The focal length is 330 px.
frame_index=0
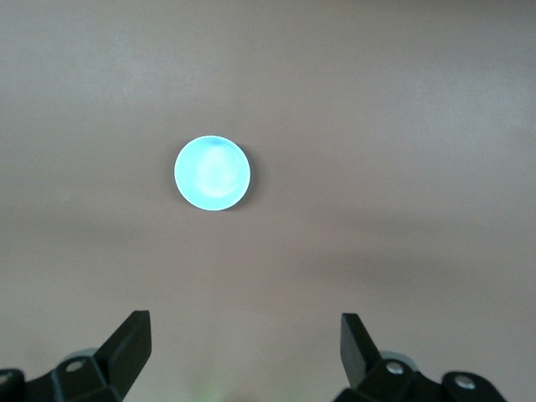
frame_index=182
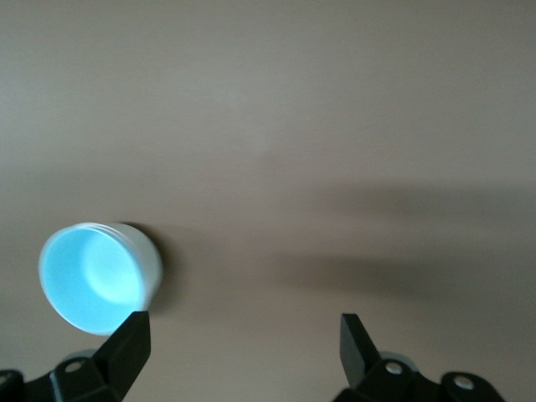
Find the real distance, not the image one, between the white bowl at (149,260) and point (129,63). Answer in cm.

21.1 cm

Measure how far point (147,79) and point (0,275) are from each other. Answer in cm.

33.4 cm

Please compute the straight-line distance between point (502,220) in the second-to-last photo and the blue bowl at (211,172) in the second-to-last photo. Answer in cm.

52.6 cm

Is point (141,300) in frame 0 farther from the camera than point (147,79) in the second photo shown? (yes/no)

Yes

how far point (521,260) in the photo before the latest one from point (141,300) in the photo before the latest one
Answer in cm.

71.2 cm

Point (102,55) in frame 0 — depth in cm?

51.2 cm

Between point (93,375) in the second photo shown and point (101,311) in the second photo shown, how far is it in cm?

30.0 cm

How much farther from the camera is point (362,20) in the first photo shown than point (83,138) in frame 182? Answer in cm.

13.7 cm

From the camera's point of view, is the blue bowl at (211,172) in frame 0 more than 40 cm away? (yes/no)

Yes

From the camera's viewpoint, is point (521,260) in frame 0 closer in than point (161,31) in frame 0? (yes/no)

No

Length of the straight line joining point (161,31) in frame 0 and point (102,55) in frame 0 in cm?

10.3 cm

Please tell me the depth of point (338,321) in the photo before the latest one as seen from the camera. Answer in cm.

62.0 cm

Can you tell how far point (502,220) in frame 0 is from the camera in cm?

58.0 cm

